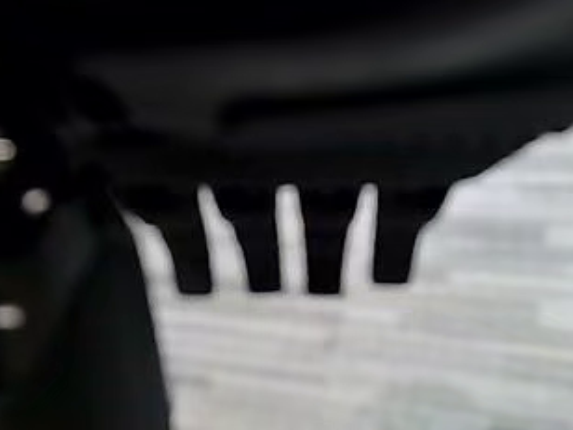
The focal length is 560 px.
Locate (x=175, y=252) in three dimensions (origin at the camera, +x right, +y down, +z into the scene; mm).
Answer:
(-22, 8, 111)

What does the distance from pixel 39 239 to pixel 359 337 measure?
655 mm

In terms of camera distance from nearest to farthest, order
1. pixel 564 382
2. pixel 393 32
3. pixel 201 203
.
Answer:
pixel 393 32 → pixel 201 203 → pixel 564 382

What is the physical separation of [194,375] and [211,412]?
0.062m

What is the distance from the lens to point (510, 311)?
630 mm

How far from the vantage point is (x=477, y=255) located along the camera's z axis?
2.259 ft

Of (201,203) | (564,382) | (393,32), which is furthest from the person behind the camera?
(564,382)

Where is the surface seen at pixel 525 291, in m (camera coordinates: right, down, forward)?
(0.281, 0.089, 0.638)

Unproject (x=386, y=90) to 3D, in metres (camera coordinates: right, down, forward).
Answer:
(0.009, -0.011, 0.053)

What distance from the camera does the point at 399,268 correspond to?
0.122 metres

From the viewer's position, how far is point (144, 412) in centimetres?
6.4

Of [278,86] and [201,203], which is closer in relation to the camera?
[278,86]

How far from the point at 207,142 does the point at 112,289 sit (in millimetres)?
18

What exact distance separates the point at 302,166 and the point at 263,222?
4.0 centimetres

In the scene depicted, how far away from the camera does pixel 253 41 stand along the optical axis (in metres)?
0.050

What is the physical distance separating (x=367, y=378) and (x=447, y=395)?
97 mm

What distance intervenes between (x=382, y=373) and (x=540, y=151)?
0.363m

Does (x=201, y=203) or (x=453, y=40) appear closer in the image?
(x=453, y=40)

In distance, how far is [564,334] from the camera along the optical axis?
59.3 cm

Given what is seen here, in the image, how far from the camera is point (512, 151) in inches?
2.47

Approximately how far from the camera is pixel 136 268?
0.212ft

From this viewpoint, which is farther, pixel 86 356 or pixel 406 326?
pixel 406 326

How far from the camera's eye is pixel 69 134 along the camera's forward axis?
0.057 metres
